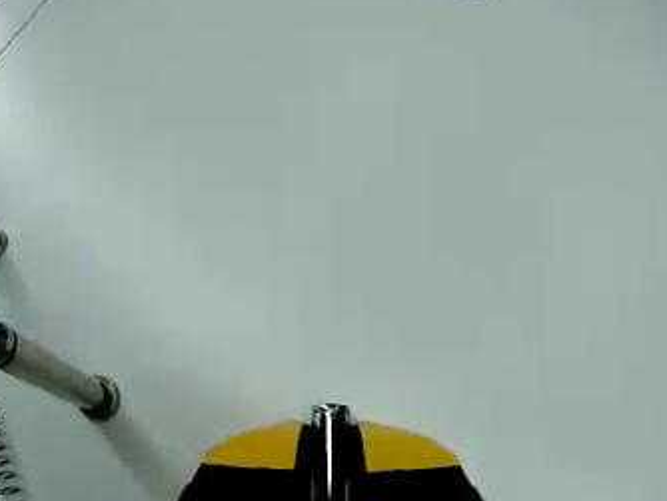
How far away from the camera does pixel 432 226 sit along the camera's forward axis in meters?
0.164

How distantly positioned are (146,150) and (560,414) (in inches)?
8.33

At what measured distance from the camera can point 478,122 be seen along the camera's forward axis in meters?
0.196

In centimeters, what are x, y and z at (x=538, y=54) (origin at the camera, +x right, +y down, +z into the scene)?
(13.6, -12.8, 23.4)

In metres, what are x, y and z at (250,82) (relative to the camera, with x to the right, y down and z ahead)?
(-0.046, -0.092, 0.216)

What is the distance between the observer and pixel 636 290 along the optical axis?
0.145 meters

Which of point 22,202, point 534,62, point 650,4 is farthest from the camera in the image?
point 650,4

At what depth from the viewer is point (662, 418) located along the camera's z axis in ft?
0.381

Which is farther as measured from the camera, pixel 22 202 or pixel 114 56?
pixel 114 56

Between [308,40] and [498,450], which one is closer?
[498,450]

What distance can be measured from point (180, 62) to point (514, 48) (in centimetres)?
21.6

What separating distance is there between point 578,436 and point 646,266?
86 millimetres

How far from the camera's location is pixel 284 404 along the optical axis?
129 millimetres

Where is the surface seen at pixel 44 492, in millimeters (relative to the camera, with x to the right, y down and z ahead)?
(-104, 89, 107)

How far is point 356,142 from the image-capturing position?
0.189 metres

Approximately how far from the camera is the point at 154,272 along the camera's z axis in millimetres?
155

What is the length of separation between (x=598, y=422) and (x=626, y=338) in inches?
1.46

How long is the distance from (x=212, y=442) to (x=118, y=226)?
0.100m

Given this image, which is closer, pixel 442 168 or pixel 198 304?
pixel 198 304

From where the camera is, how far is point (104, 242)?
0.163 metres

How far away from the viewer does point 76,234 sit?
6.49 inches

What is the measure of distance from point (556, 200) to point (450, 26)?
0.153 m

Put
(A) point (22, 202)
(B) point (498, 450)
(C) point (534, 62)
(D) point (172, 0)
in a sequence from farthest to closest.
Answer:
(D) point (172, 0)
(C) point (534, 62)
(A) point (22, 202)
(B) point (498, 450)
